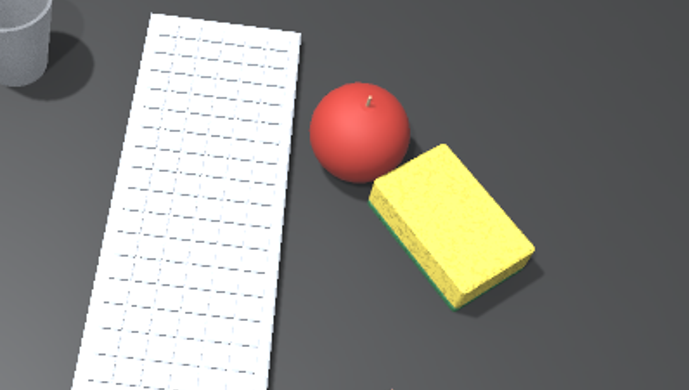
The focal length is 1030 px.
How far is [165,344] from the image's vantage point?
2.327 ft

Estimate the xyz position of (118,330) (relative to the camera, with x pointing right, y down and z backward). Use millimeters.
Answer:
(-157, 93, -711)

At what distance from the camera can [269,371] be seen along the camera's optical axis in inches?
28.72

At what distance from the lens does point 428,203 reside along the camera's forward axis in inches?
30.77

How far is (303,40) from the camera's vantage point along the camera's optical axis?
0.89 metres

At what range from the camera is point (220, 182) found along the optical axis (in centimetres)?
78.2

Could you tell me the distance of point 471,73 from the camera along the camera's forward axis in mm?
899

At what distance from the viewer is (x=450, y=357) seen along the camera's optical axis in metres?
0.76

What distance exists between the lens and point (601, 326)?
2.594 feet

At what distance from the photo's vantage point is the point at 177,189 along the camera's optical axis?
77.3 cm
